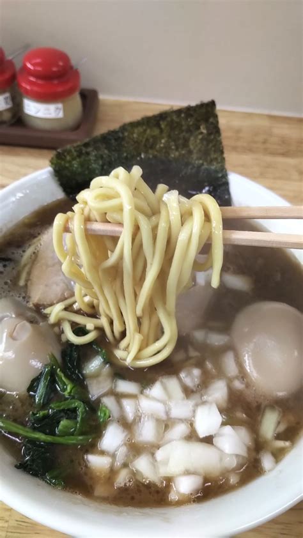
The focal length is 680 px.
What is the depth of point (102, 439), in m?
0.450
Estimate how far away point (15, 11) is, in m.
0.658
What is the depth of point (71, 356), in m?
0.482
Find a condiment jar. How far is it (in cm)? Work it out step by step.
Position in the image: (49, 91)
Opposite edges: (41, 48), (57, 130)
Apparent size = √((57 − 41)² + (130 − 48)²) = 84 px
True size ≈ 7.8 cm
Distance = focal length × true size ÷ apparent size = 680 × 7.8 ÷ 84 = 63.1 cm
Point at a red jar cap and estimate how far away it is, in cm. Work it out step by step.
Position in the image: (48, 75)
Opposite edges: (19, 69), (79, 82)
Apparent size = √((79 − 19)² + (82 − 69)²) = 61 px
True size ≈ 5.6 cm
Distance = focal length × true size ÷ apparent size = 680 × 5.6 ÷ 61 = 62.4 cm
